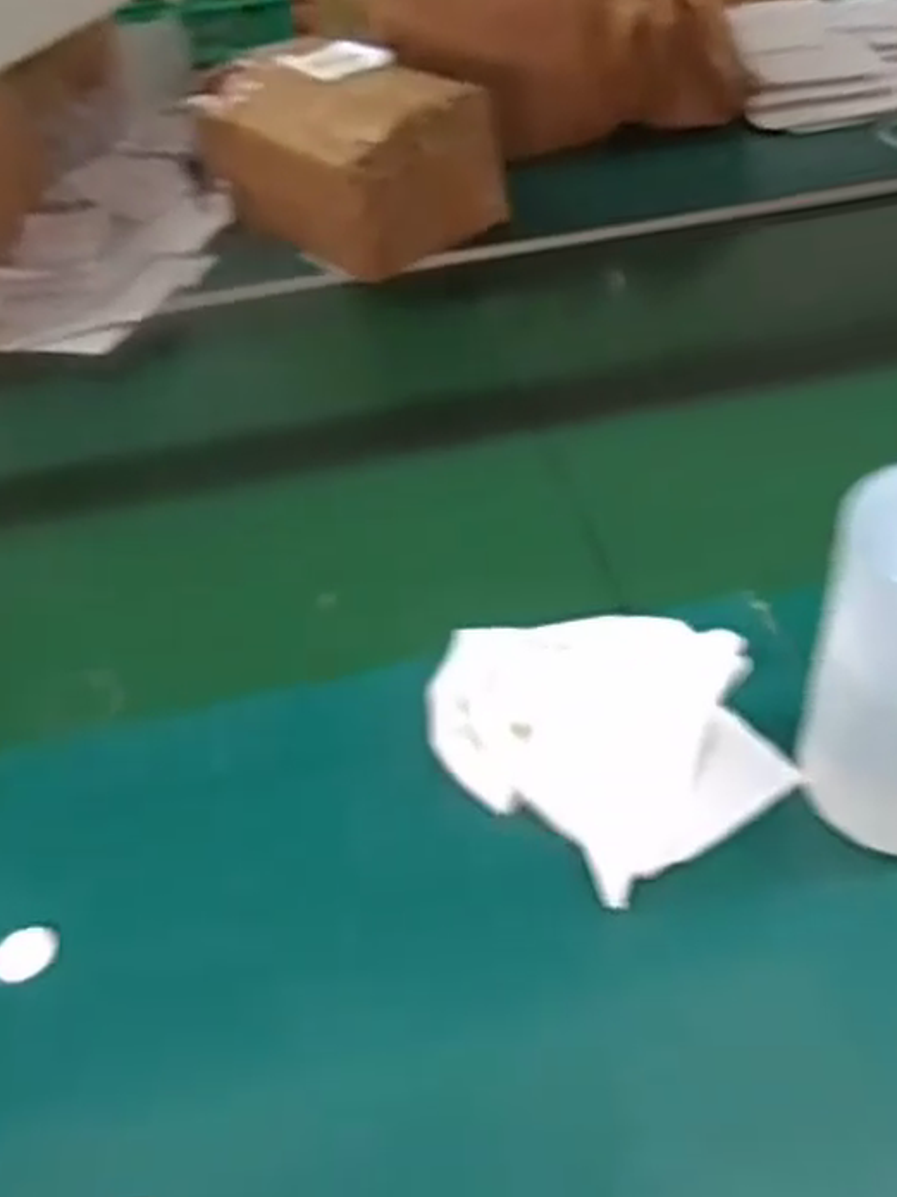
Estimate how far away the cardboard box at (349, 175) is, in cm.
91.0
